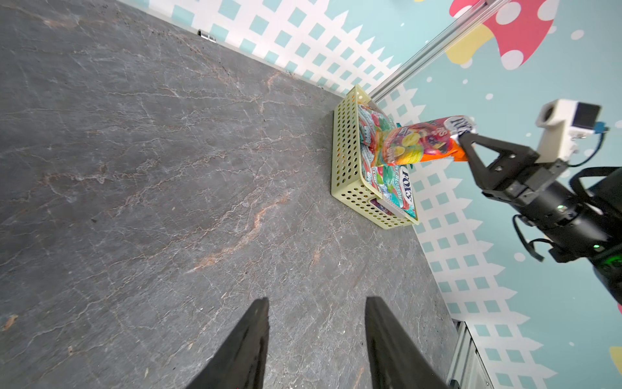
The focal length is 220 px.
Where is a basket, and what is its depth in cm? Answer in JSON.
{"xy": [353, 191], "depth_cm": 40.9}
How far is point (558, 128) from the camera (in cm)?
28.2
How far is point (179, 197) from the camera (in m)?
0.245
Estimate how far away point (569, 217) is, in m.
0.274
